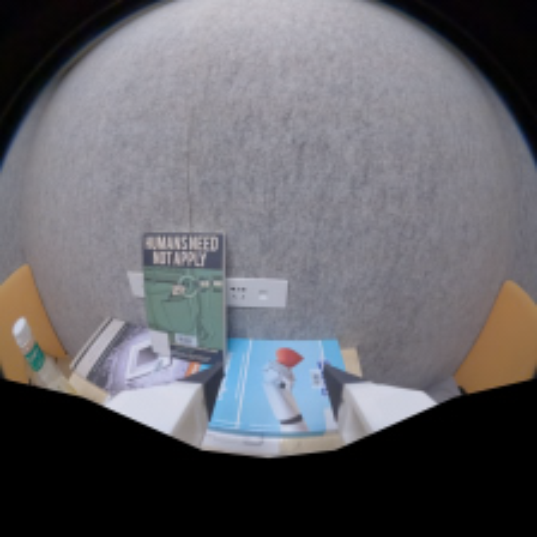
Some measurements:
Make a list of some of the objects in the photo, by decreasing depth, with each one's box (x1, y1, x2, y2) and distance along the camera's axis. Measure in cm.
white power outlet: [225, 278, 288, 307]; 33.1 cm
green book: [144, 233, 228, 364]; 29.0 cm
blue book: [209, 338, 345, 436]; 27.3 cm

